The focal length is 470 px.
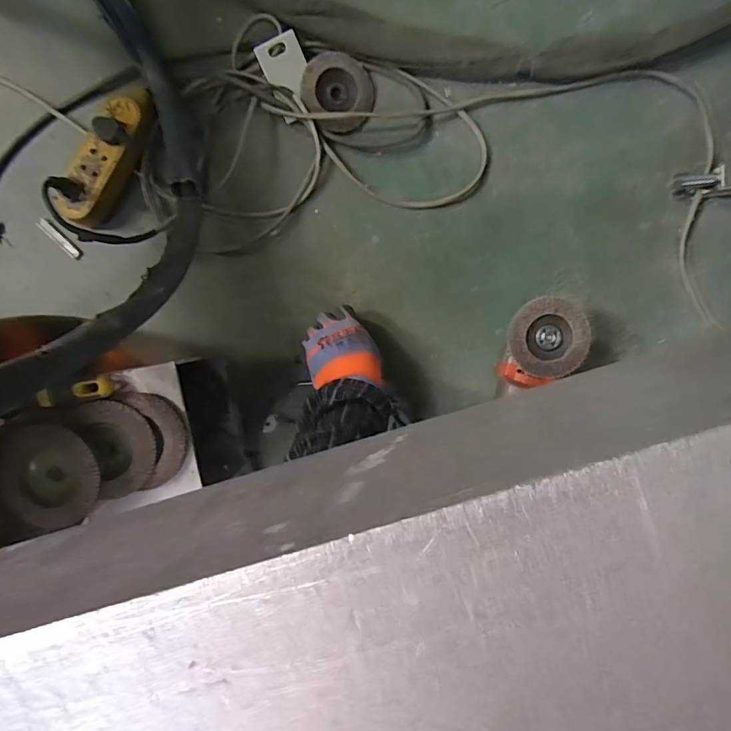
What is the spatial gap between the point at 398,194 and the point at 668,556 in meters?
0.60

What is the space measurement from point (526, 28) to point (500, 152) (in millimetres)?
167

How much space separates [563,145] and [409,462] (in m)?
0.62

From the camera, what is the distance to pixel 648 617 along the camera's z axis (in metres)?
0.12

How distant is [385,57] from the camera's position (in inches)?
24.56

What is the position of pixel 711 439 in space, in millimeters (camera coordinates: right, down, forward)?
(84, 18, 115)

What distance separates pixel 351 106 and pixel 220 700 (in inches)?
26.18

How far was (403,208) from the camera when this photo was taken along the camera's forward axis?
0.64 meters

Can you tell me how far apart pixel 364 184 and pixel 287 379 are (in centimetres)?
28.4

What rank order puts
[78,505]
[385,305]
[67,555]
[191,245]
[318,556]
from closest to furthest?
[318,556]
[67,555]
[78,505]
[191,245]
[385,305]

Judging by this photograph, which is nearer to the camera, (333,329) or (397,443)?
(397,443)

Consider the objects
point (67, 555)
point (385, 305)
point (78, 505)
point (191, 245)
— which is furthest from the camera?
point (385, 305)

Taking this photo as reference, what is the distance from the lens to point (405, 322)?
2.166 ft

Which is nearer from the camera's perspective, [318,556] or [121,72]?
[318,556]

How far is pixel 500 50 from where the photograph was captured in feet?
2.00

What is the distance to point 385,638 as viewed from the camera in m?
0.12

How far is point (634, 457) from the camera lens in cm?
11.7

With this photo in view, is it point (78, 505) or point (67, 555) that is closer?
point (67, 555)

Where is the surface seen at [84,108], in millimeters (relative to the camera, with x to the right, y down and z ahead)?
(-387, -353, 653)

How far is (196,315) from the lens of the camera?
0.67 metres

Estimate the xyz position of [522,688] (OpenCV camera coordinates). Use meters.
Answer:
(0.040, 0.083, 0.121)

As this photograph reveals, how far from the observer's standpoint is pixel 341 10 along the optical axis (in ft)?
2.00

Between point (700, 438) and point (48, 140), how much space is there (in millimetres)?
799
